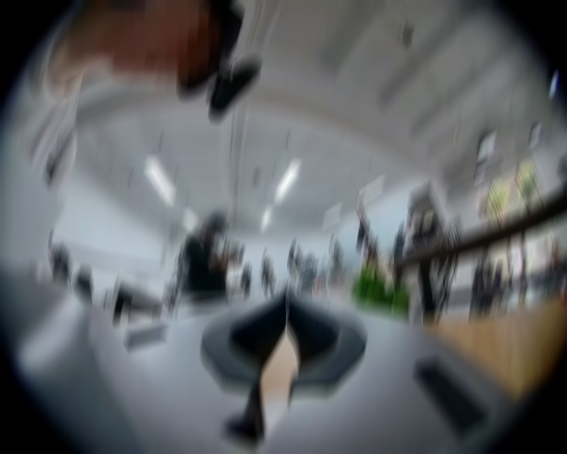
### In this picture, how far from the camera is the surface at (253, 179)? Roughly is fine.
259 cm

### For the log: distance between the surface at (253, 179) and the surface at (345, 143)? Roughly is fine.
243 cm

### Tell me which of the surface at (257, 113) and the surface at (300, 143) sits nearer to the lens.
The surface at (257, 113)

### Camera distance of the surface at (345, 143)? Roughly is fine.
290 cm

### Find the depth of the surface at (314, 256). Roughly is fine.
625 cm

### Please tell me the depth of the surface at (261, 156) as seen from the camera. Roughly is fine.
299 cm

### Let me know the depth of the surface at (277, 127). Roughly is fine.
231 cm

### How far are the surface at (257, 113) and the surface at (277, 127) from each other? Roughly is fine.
50 cm

